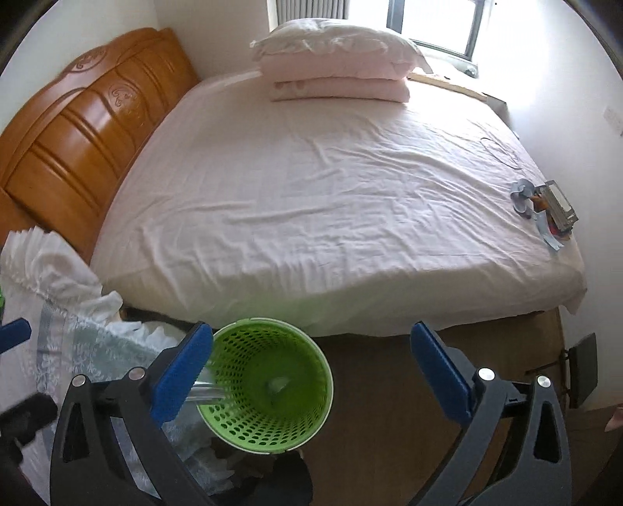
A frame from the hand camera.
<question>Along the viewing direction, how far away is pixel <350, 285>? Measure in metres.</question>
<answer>Roughly 0.487 metres.</answer>
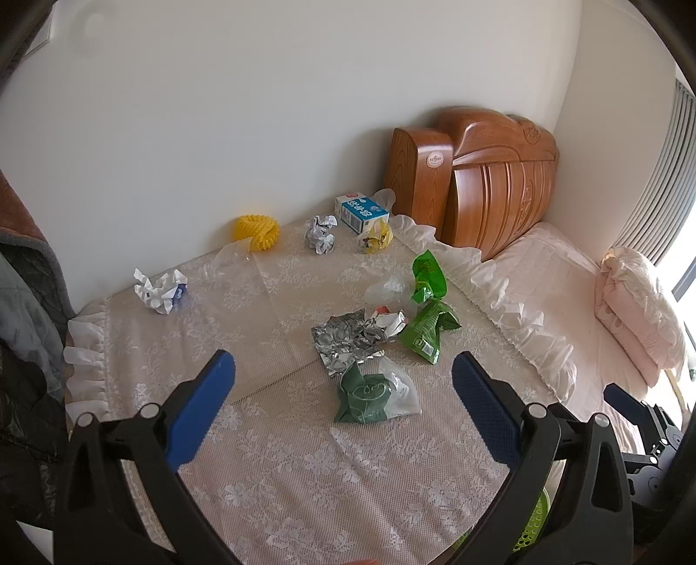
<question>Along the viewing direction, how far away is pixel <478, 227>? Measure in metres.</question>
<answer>Roughly 0.706 metres.</answer>
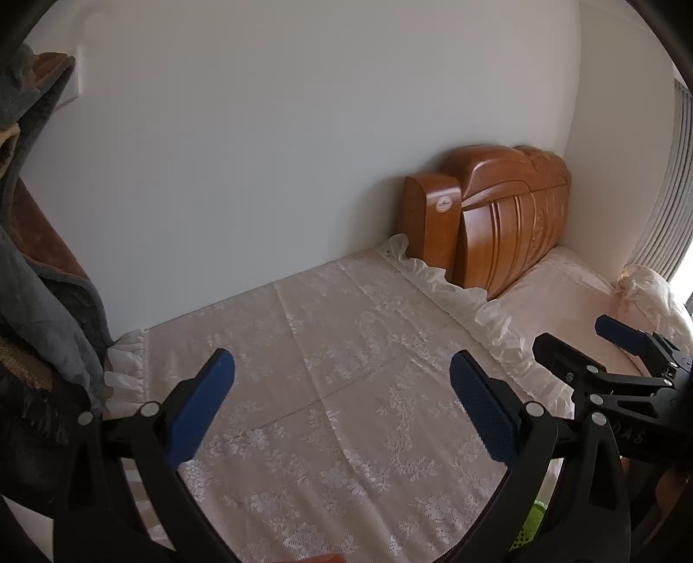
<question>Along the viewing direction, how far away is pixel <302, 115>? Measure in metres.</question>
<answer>Roughly 0.415 metres.</answer>
